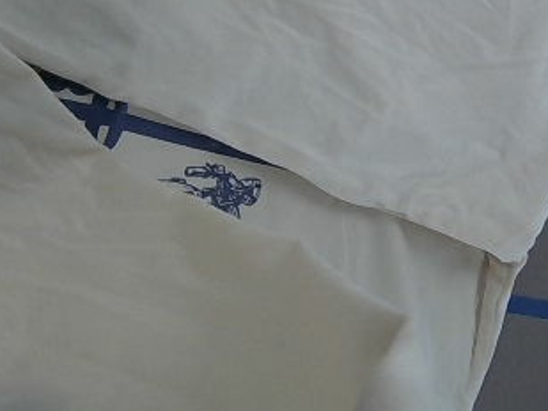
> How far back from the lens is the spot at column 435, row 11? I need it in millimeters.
Approximately 375 mm
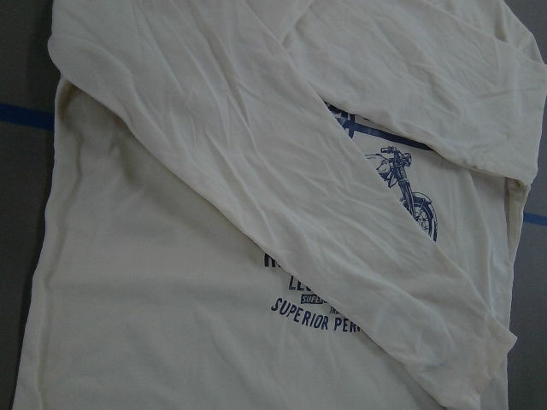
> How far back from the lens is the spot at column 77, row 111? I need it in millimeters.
Approximately 232 mm
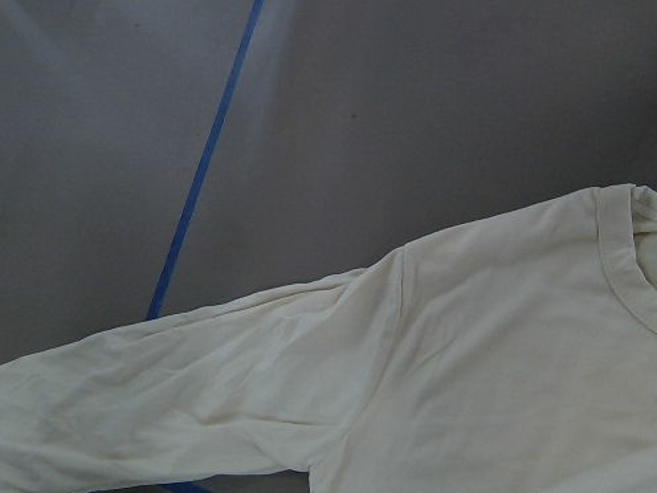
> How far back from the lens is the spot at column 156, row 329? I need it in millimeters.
Approximately 465 mm
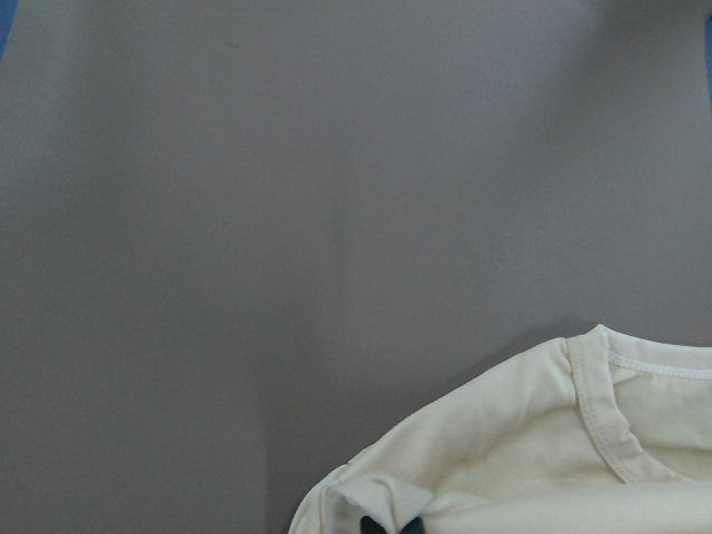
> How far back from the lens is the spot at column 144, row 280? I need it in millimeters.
Approximately 240 mm
